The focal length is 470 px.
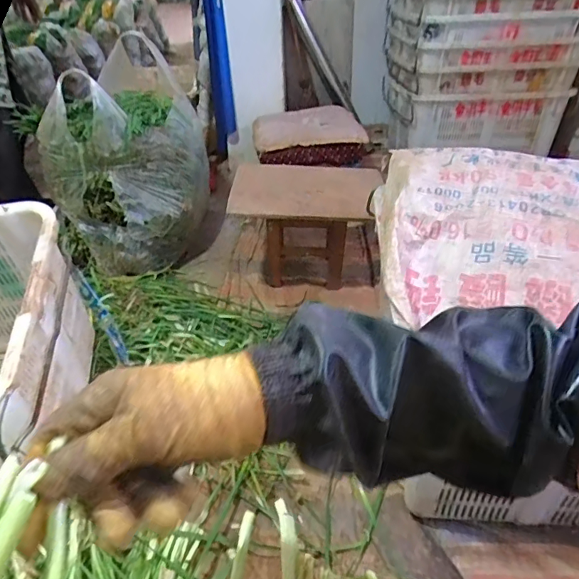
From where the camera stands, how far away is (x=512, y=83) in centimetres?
178.3

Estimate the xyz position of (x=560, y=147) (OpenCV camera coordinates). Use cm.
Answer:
(122.7, -64.2, 211.9)

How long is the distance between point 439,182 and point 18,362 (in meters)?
0.76

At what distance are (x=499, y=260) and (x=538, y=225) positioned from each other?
0.11 metres

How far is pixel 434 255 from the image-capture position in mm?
808

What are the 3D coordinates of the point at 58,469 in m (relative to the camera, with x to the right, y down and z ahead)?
(-0.110, 0.085, 0.222)

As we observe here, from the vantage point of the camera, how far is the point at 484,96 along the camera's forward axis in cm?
176.7

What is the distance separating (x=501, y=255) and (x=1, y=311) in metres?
1.05

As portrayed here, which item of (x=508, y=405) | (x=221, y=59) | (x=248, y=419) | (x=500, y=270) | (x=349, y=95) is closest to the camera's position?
(x=248, y=419)

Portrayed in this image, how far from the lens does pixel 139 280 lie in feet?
4.54

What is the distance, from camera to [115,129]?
1.23m

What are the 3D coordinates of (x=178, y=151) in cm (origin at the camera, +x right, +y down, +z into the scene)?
(-32.4, -40.3, 136.5)

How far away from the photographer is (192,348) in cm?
112.8

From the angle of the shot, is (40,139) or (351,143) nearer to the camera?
(40,139)

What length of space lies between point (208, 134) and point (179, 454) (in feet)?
6.56

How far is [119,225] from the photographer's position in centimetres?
136.6

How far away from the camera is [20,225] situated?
90.4 cm

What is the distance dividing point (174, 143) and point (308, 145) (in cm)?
46.7

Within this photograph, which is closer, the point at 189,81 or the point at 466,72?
the point at 466,72

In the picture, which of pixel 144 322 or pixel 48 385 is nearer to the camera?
pixel 48 385

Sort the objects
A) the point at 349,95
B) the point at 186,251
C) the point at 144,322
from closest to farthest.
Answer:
the point at 144,322
the point at 186,251
the point at 349,95

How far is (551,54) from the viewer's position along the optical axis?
1.78 meters

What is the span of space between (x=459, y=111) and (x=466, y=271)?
128.1 centimetres
